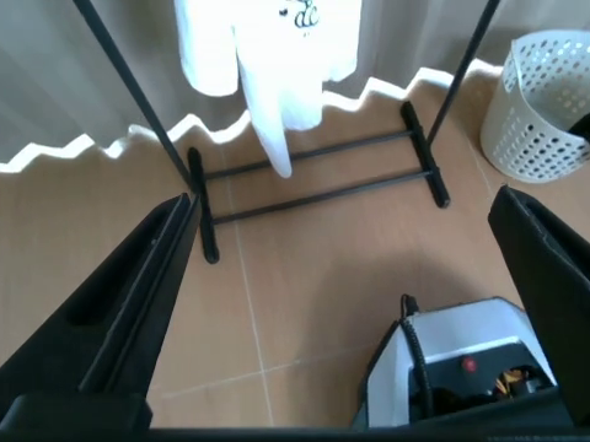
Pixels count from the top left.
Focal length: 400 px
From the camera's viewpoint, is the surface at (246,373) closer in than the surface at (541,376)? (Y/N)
N

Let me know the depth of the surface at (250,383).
roughly 109.3 centimeters

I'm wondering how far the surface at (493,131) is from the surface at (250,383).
roughly 103.2 centimeters

